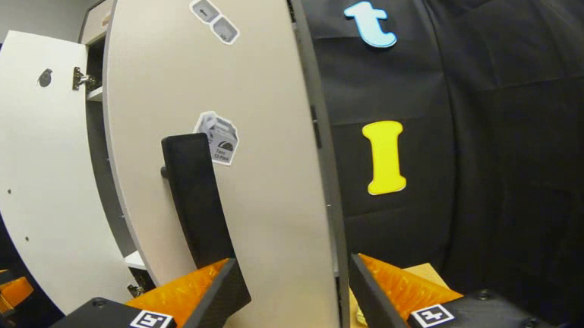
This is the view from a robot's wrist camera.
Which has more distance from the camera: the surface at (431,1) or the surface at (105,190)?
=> The surface at (431,1)
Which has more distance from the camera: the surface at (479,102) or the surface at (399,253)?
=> The surface at (399,253)
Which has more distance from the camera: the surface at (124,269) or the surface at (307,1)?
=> The surface at (307,1)
